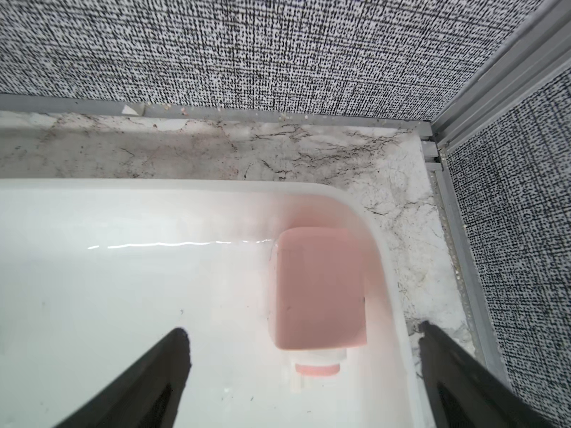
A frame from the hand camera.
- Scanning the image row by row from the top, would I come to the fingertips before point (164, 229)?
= no
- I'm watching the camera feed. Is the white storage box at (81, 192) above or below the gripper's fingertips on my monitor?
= above
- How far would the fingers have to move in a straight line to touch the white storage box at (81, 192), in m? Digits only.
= 0.144
